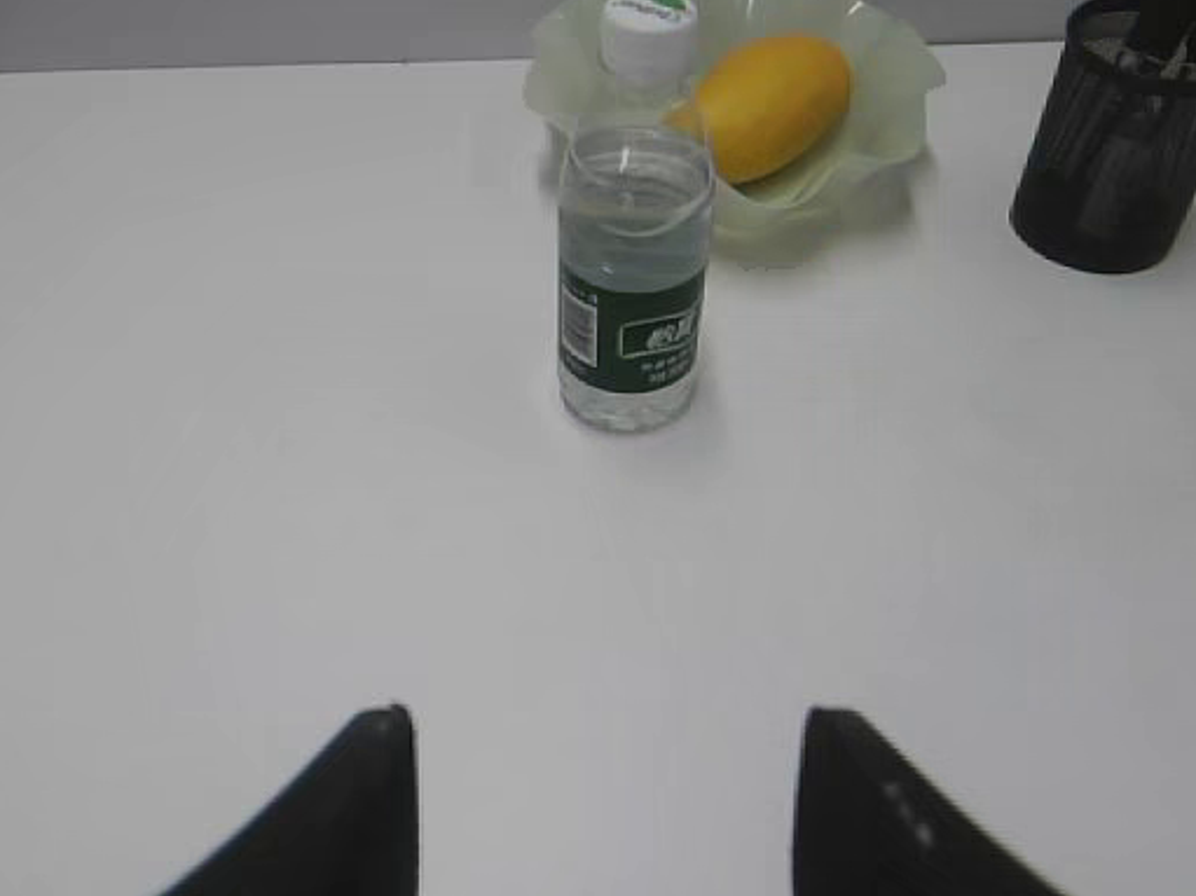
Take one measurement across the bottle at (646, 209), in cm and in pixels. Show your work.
True span ≈ 5.4 cm
Opposite edges: (560, 208), (710, 210)
Span in the image = sqrt((710 - 560)^2 + (210 - 208)^2) = 150 px
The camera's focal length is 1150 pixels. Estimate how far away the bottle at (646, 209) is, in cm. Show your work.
Depth = focal length * true span / span in the image = 1150 * 5.4 / 150 = 41.4 cm
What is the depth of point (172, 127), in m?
0.64
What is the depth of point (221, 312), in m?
0.53
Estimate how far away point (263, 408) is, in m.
0.49
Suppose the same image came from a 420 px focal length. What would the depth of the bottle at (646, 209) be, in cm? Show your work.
Depth = focal length * true span / span in the image = 420 * 5.4 / 150 = 15.1 cm
